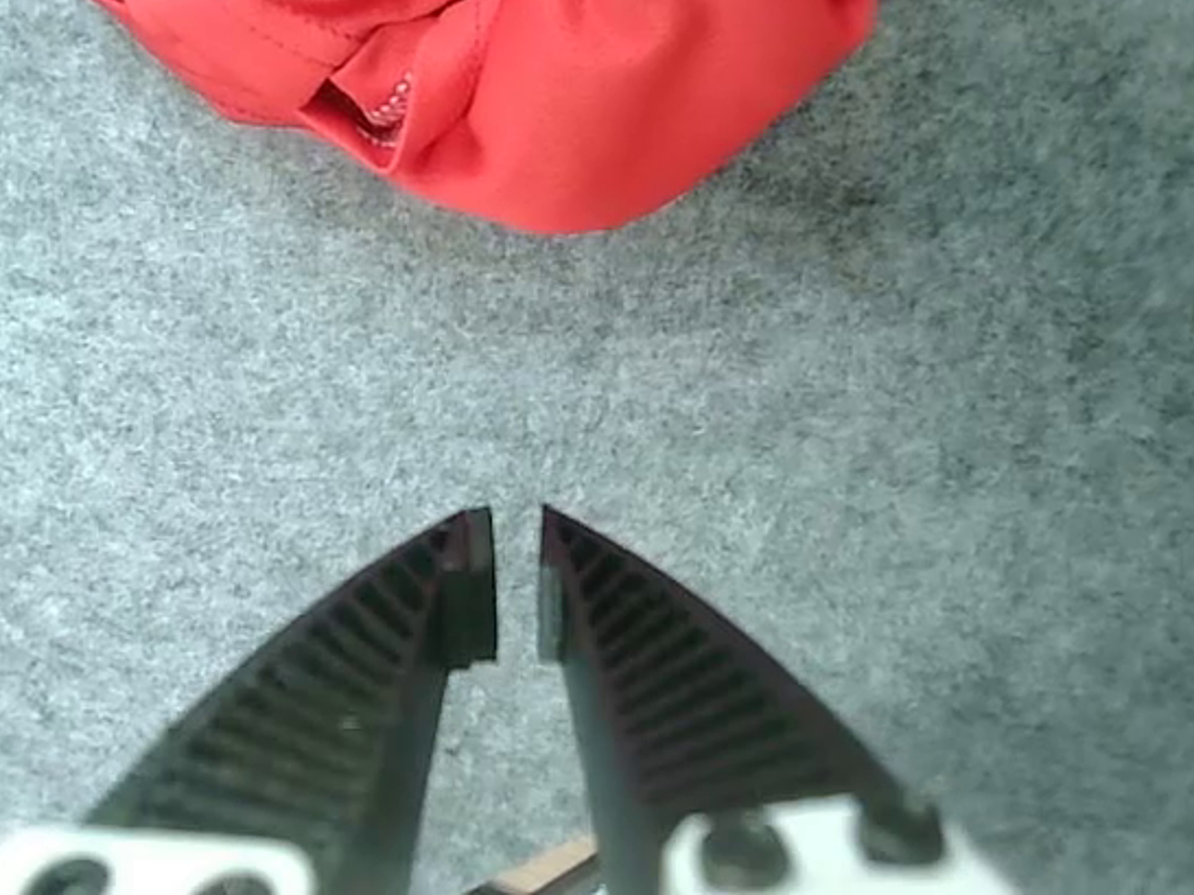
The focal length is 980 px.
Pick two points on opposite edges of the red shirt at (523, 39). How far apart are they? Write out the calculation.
Real span ≈ 12.8 cm
Edges: (136, 39), (864, 39)
Apparent span = 864 - 136 = 728 px
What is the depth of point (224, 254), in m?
0.213
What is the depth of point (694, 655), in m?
0.104
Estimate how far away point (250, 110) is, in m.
0.190
